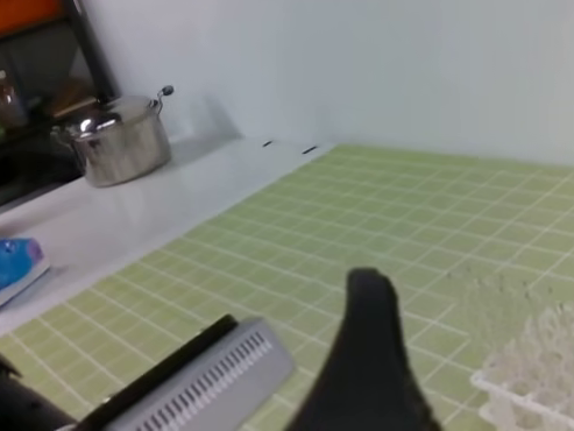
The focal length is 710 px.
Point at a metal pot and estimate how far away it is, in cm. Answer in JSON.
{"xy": [118, 140], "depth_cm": 146.2}
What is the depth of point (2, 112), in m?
2.029
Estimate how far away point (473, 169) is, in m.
1.001
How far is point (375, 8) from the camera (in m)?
1.087
